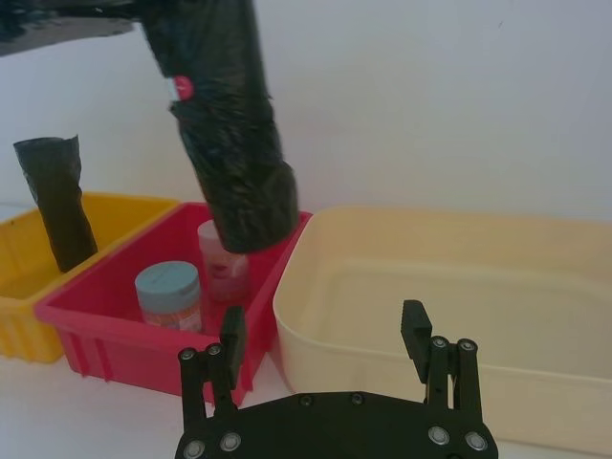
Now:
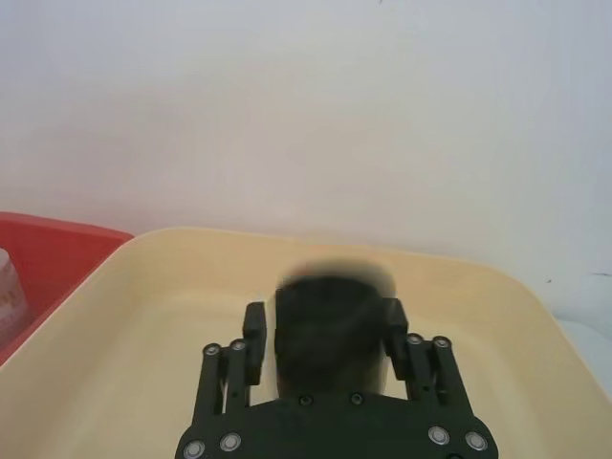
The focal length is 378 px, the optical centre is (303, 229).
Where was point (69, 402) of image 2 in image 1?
[296, 322]
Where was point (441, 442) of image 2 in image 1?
on the gripper
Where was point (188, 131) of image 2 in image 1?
[344, 135]
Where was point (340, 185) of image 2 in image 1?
[468, 168]
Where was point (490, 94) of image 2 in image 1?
[597, 82]
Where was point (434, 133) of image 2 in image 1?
[549, 118]
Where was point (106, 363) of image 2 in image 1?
[307, 303]
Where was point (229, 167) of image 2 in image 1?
[374, 161]
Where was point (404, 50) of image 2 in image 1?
[524, 56]
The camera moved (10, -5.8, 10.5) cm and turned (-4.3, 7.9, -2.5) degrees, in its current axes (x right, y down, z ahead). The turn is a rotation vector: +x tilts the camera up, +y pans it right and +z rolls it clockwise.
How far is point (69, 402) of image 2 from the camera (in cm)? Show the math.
In image 1: (296, 322)
Lens distortion: small
Corrected for the turn = (296, 322) rotated by (4.3, -7.9, 2.5) degrees = (240, 292)
Parallax in x = 240 - 69 = 171 px
Pixels from centre = 240 - 303 = -63 px
Depth = (focal length * move right - pixels from centre * move ahead) / parallax = (378 * 10 - (-63) * 10.5) / 171 = (3780 - (-661.5)) / 171 = 4441.5 / 171 = 26.0 cm
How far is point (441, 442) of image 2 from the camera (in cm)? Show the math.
In image 1: it moves with the camera, so can't triangulate
Estimated depth ~ 9.9 cm
